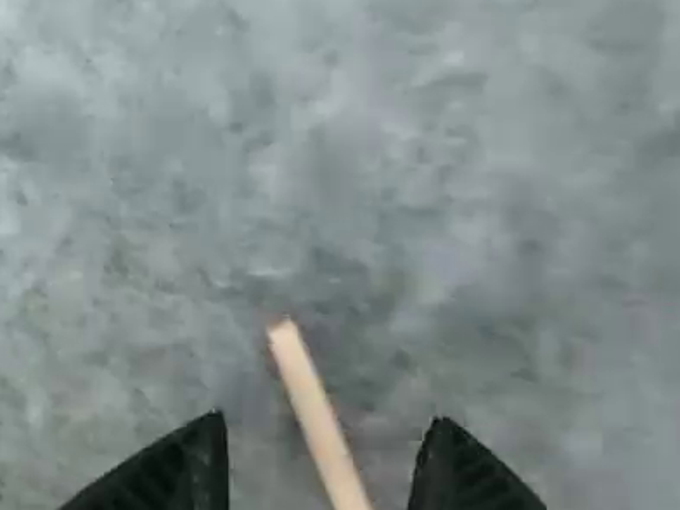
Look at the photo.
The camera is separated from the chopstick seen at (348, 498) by 13.4 cm.
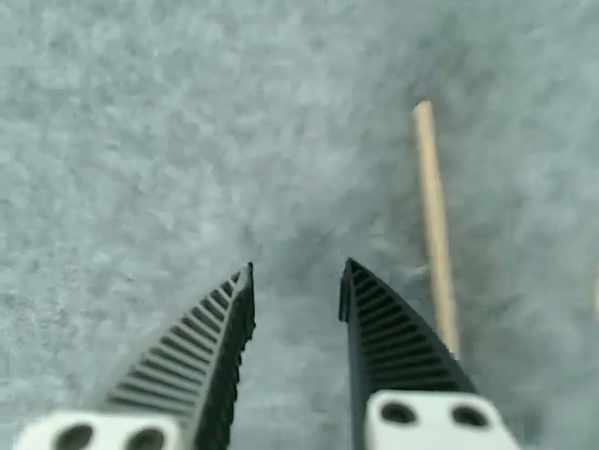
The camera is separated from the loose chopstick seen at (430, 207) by 17.1 cm.
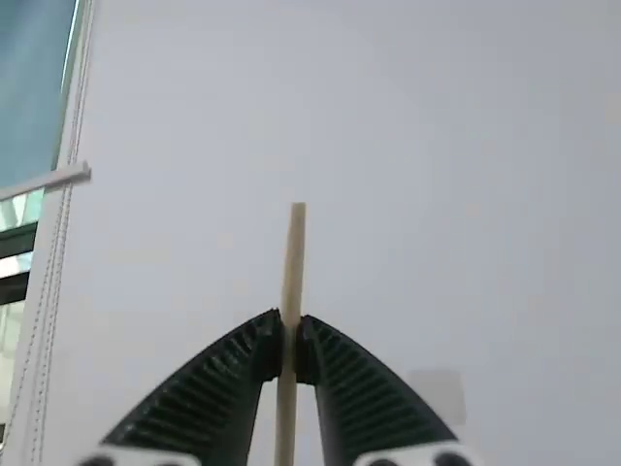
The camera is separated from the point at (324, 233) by 55.9 cm.
